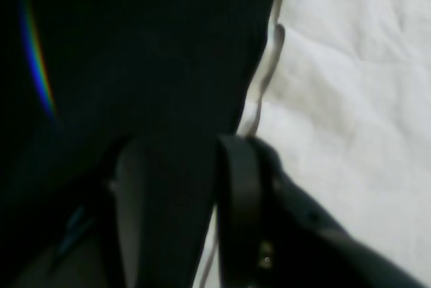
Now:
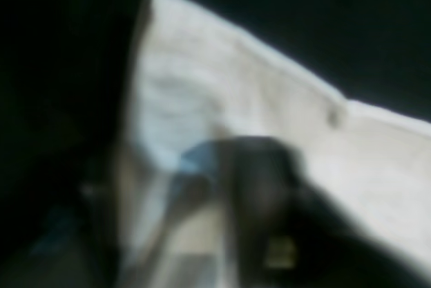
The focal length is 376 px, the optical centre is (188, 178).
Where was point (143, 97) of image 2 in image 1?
out of view
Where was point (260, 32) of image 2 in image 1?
out of view
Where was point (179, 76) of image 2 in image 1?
out of view
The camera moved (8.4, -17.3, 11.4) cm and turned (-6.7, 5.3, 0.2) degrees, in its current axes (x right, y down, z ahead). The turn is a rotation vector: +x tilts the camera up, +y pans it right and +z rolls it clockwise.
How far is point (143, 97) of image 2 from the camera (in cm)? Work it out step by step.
Match in image 1: out of view, so can't triangulate
Depth ≈ 11.4 cm
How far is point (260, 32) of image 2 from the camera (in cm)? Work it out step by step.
Match in image 1: out of view, so can't triangulate
Depth ≈ 12.6 cm
